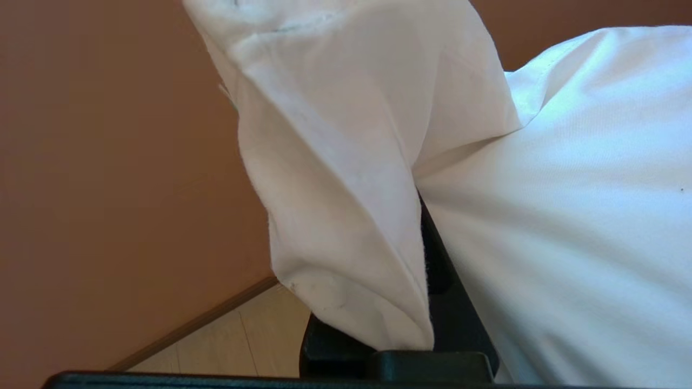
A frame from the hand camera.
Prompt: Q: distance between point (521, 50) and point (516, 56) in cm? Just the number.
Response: 1.9

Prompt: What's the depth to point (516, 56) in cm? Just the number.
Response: 83.4

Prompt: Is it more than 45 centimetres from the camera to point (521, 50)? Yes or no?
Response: yes

